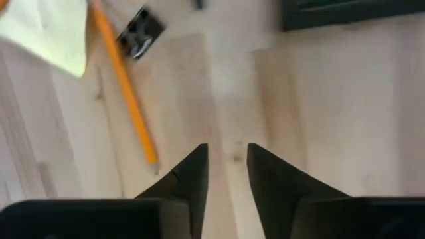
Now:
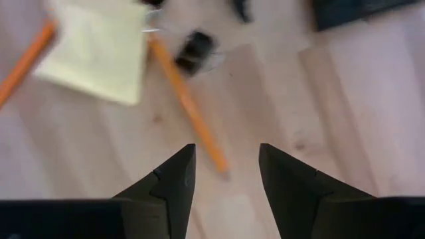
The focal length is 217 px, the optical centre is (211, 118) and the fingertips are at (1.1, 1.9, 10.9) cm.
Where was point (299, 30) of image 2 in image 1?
[260, 27]
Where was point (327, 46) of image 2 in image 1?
[288, 49]
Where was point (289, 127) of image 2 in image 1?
[229, 136]
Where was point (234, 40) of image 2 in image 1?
[183, 26]
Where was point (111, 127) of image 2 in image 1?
[58, 94]
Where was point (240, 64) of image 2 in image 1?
[185, 52]
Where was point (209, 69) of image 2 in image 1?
[152, 52]
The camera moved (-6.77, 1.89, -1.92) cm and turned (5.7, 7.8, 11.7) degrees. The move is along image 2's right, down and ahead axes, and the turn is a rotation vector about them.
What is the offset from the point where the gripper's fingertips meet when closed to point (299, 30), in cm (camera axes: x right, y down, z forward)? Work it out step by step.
Match in image 1: (260, 27)
Lens distortion: small
Without the rotation = (260, 27) rotated by (-5.7, -7.8, -11.7) degrees = (212, 48)
Shift in x = 212 - 299 = -87 px
Pixels from centre = 212 - 211 = 1 px
Depth = (focal length * move right - pixels from centre * move ahead) / shift = (217 * (-6.77) - 1 * (-1.92)) / (-87) = (-1469.09 - (-1.92)) / (-87) = -1467.17 / (-87) = 16.9 cm
Right of the camera: about 7.0 cm
Down from the camera: about -6.9 cm
Offset = (right, down, depth) - fingertips = (7.0, -6.9, 16.9) - (1.1, 1.9, 10.9) = (5.9, -8.8, 6.0) cm
Between the fingers? no
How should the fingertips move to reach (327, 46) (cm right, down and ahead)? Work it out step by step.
Match in image 1: (288, 49)
Lens distortion: small
Without the rotation = (288, 49) rotated by (-5.7, -7.8, -11.7) degrees = (242, 64)
Shift in x = 242 - 327 = -85 px
Pixels from centre = 242 - 211 = 31 px
Depth = (focal length * move right - pixels from centre * move ahead) / shift = (217 * (-6.77) - 31 * (-1.92)) / (-85) = (-1469.09 - (-59.52)) / (-85) = -1409.57 / (-85) = 16.6 cm
Right of the camera = (x - centre x) * depth / focal length = (327 - 211) * 16.6 / 217 = 8.9 cm
Down from the camera = (y - centre y) * depth / focal length = (46 - 118) * 16.6 / 217 = -5.5 cm
Offset = (right, down, depth) - fingertips = (8.9, -5.5, 16.6) - (1.1, 1.9, 10.9) = (7.8, -7.4, 5.7) cm
Between the fingers? no
